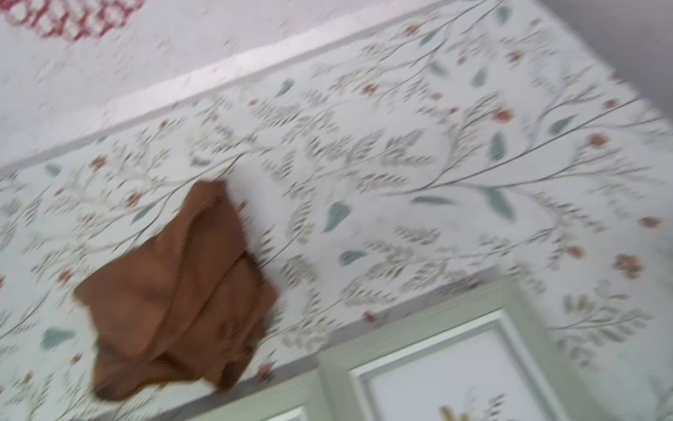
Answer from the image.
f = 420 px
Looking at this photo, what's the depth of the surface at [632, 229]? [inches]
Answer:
12.8 in from the camera.
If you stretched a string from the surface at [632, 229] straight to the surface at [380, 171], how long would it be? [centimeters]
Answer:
approx 18.9 cm
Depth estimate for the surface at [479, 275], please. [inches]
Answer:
The surface at [479, 275] sits about 12.6 in away.
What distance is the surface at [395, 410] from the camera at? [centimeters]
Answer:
The surface at [395, 410] sits about 27.1 cm away.
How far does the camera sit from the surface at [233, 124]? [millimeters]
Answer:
436 mm, roughly.
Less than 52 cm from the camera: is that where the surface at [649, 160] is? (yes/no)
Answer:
yes
